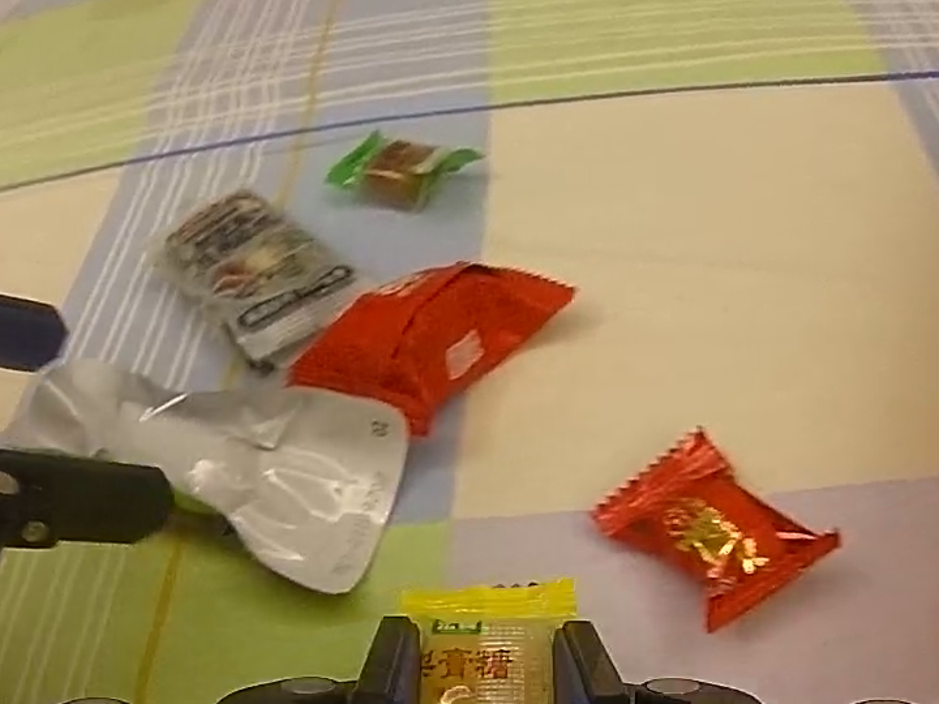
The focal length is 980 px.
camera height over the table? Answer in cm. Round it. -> About 20 centimeters.
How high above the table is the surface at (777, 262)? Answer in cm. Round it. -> About 0 centimeters.
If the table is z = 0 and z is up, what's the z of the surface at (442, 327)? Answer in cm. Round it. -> About 2 centimeters.
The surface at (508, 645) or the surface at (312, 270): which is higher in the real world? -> The surface at (508, 645).
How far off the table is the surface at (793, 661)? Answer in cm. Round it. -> About 0 centimeters.
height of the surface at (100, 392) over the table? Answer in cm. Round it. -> About 2 centimeters.
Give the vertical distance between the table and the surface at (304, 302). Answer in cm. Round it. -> About 2 centimeters.
